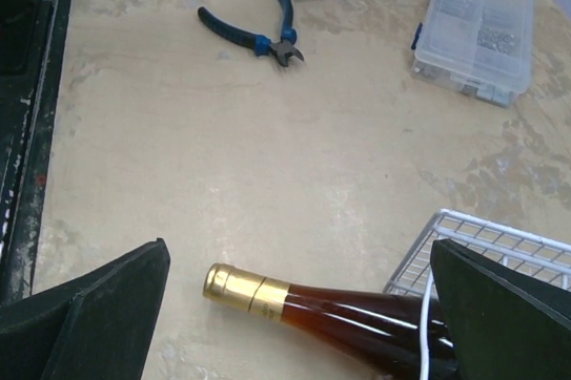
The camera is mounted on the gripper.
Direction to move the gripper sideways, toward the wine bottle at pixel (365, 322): right.
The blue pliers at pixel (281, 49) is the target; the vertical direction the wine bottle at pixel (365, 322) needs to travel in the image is up.
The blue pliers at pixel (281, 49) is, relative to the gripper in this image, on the left.
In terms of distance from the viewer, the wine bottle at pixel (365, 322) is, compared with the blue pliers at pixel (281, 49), closer.
